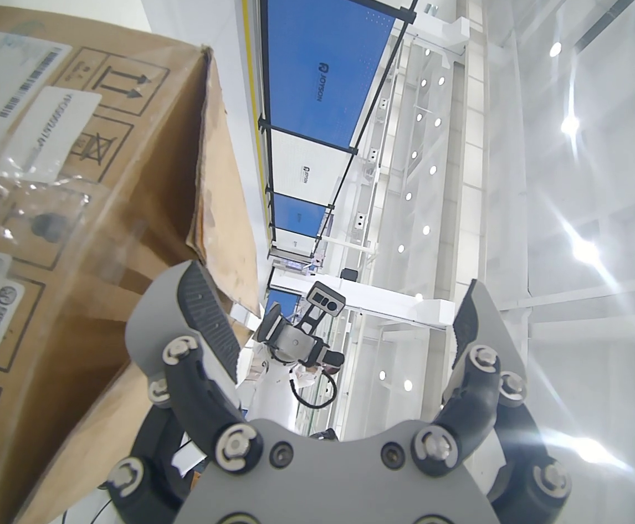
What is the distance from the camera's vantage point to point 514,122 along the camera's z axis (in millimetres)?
5000

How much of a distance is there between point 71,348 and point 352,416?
738.9 centimetres

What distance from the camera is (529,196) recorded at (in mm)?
4520

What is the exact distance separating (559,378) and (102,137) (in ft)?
16.600

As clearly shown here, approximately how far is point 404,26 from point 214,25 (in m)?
1.254

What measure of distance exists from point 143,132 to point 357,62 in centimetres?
250.2

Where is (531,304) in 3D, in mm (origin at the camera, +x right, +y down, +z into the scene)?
(3524, 707, 4005)

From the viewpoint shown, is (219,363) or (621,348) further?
(621,348)

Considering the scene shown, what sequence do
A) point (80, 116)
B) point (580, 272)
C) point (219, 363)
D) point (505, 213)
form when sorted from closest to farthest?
point (219, 363) < point (80, 116) < point (580, 272) < point (505, 213)

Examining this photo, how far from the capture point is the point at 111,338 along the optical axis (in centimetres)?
12.9

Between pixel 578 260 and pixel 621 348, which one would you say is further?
pixel 578 260

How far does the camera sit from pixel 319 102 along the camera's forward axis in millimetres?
2487

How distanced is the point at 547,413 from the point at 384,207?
5.713 meters

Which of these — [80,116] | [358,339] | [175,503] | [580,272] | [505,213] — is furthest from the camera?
[358,339]

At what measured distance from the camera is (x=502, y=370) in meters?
0.074

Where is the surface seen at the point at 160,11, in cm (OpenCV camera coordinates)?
(-70.3, -111.5, 115.9)

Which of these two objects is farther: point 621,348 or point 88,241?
point 621,348

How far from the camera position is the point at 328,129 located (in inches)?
108.15

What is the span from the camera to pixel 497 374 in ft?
0.229

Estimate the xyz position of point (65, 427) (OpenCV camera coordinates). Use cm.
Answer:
(-10.6, 6.9, 10.9)

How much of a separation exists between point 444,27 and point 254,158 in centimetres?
606.1

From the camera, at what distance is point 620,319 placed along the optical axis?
9.185 ft

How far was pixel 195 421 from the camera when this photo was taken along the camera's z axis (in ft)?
0.220
